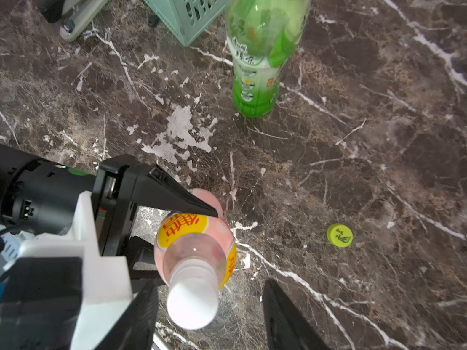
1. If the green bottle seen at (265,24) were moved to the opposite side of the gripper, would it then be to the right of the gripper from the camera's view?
No
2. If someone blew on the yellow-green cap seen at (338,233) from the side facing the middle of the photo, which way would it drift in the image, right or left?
Right
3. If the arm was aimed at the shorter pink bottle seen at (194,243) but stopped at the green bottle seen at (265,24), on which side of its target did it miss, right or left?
Right
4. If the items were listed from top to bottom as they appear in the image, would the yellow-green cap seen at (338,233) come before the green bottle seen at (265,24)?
No
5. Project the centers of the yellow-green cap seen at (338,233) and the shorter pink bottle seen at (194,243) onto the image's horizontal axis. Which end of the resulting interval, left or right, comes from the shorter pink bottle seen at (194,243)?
Left
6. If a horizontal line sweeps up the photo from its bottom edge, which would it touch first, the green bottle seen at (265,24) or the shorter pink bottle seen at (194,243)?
The shorter pink bottle
